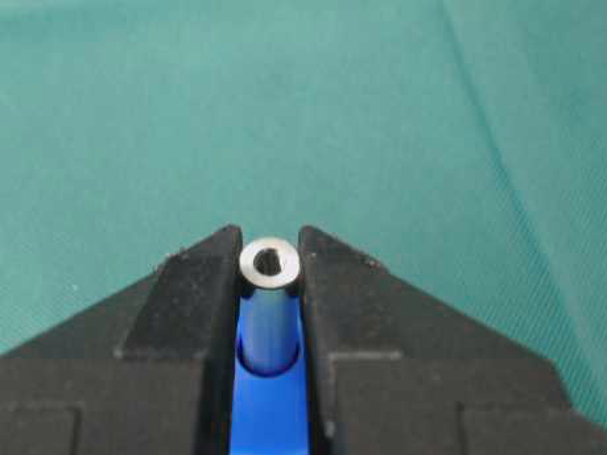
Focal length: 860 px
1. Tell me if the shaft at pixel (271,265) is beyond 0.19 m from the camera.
nope
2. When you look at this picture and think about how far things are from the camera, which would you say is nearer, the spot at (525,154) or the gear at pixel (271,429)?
gear at pixel (271,429)
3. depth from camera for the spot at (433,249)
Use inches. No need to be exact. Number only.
10
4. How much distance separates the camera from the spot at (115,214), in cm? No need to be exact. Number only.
26
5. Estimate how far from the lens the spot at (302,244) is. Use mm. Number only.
139
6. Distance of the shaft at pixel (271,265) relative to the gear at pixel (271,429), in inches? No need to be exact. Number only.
2
